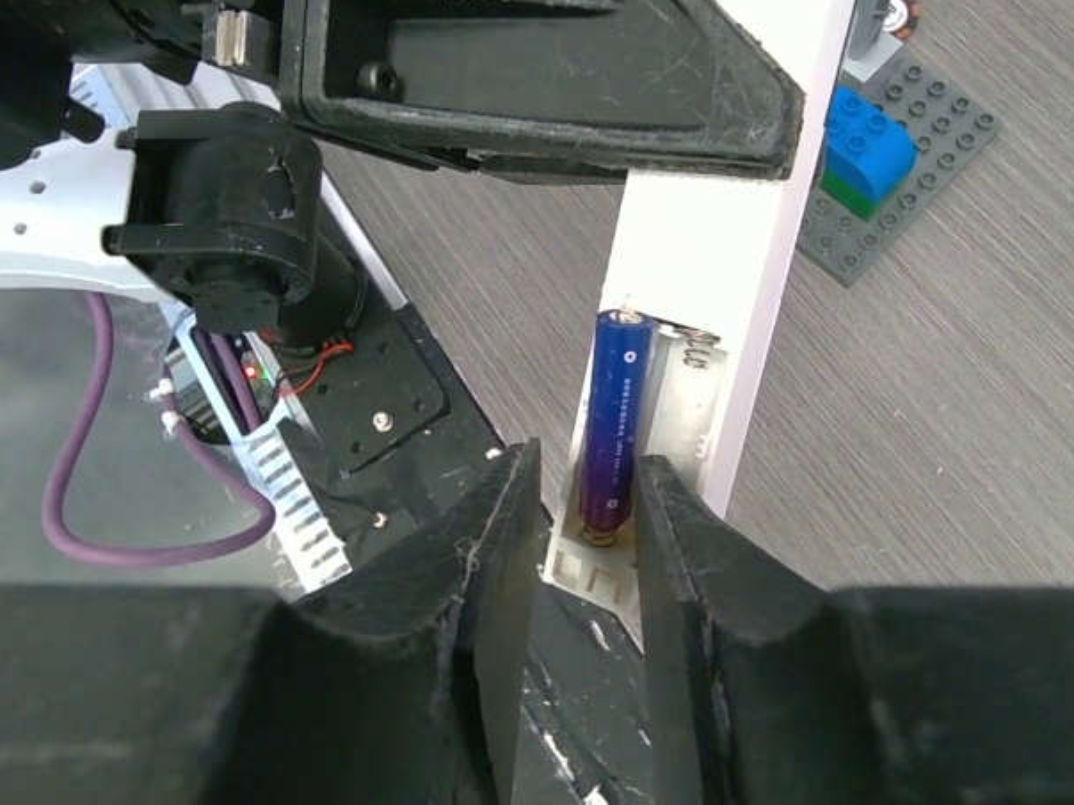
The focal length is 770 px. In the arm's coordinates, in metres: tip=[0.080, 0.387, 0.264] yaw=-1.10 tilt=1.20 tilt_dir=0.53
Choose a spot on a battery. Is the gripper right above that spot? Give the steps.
Battery: at (619, 414)
Going straight down, the gripper lands at: (584, 467)
Gap right in the image ≈ 0.009 m
Gap up in the image ≈ 0.008 m
Image right, in the arm's axes = (cos(yaw), sin(yaw)) = (cos(-1.10), sin(-1.10)) = (0.454, -0.891)
Image up, in the arm's axes = (-sin(yaw), cos(yaw)) = (0.891, 0.454)
Move = gap right · image right + gap up · image up = 0.009 · (0.454, -0.891) + 0.008 · (0.891, 0.454) = (0.011, -0.004) m
Target = tip + move = (0.080, 0.387) + (0.011, -0.004) = (0.091, 0.383) m
Length of the move = √(0.011² + (-0.004)²) = 0.012 m
Lined up (within 0.02 m)? 0.012 < 0.02, so yes
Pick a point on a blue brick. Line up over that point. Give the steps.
Blue brick: at (859, 157)
Going straight down, the gripper lands at: (584, 467)
Gap right in the image ≈ 0.102 m
Gap up in the image ≈ 0.194 m
Image right, in the arm's axes = (cos(yaw), sin(yaw)) = (cos(-1.10), sin(-1.10)) = (0.454, -0.891)
Image up, in the arm's axes = (-sin(yaw), cos(yaw)) = (0.891, 0.454)
Move = gap right · image right + gap up · image up = 0.102 · (0.454, -0.891) + 0.194 · (0.891, 0.454) = (0.219, -0.003) m
Target = tip + move = (0.080, 0.387) + (0.219, -0.003) = (0.299, 0.384) m
Length of the move = √(0.219² + (-0.003)²) = 0.219 m
Already lined up (within 0.02 m)? 0.219 ≥ 0.02, so no
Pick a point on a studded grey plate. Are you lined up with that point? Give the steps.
Studded grey plate: at (927, 121)
Going straight down, the gripper lands at: (584, 467)
Gap right in the image ≈ 0.149 m
Gap up in the image ≈ 0.237 m
Image right, in the arm's axes = (cos(yaw), sin(yaw)) = (cos(-1.10), sin(-1.10)) = (0.454, -0.891)
Image up, in the arm's axes = (-sin(yaw), cos(yaw)) = (0.891, 0.454)
Move = gap right · image right + gap up · image up = 0.149 · (0.454, -0.891) + 0.237 · (0.891, 0.454) = (0.279, -0.025) m
Target = tip + move = (0.080, 0.387) + (0.279, -0.025) = (0.359, 0.362) m
Length of the move = √(0.279² + (-0.025)²) = 0.280 m
Lined up (within 0.02 m)? 0.280 ≥ 0.02, so no
